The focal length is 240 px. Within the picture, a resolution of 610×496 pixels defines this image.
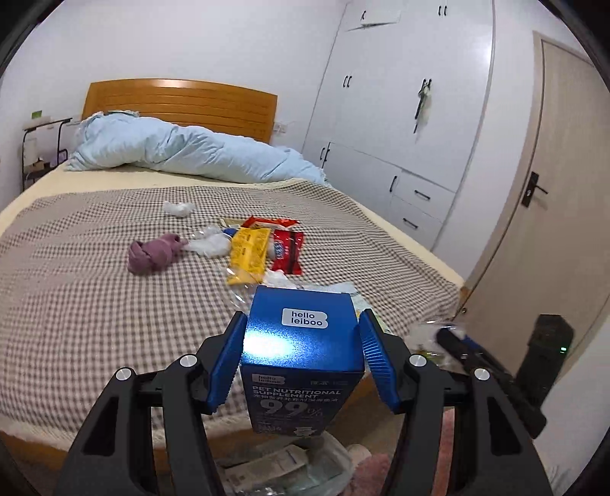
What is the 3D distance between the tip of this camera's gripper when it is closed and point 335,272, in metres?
0.42

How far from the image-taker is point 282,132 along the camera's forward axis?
209.5 centimetres

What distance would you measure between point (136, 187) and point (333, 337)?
93.8cm

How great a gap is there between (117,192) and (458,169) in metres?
1.66

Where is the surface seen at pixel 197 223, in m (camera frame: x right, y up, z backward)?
(-0.277, 0.088, -0.574)

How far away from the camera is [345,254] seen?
63.7cm

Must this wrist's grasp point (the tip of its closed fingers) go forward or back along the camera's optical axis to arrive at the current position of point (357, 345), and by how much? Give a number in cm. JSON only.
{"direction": "back", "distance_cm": 2.6}

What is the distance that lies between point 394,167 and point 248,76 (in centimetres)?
150.3

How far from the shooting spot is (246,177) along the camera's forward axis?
99.0 centimetres

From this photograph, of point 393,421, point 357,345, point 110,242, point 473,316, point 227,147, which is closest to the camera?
point 357,345

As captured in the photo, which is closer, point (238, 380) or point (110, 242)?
point (238, 380)

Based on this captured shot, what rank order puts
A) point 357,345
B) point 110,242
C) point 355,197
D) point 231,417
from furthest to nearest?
1. point 355,197
2. point 110,242
3. point 231,417
4. point 357,345

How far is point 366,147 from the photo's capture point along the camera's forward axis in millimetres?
1626

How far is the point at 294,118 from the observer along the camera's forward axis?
2.07 meters

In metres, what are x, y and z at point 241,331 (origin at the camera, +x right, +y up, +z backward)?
(-0.028, -0.034, -0.102)

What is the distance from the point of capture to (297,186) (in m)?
1.05

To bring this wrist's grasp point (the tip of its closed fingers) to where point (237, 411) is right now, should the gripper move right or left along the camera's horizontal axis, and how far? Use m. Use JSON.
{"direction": "left", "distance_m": 0.076}

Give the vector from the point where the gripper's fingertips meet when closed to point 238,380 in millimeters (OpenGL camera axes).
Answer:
(-76, -115, -117)

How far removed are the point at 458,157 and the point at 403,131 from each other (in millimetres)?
446

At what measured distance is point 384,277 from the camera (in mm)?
589

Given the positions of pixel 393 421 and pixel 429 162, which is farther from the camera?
pixel 429 162

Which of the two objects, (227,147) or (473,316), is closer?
(227,147)

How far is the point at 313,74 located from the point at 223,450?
8.811ft

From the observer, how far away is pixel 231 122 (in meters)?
1.72

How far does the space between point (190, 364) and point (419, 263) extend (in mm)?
768

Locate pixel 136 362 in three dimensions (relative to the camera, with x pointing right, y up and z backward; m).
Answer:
(-0.202, -0.129, -0.213)

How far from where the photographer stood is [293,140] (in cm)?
220.2
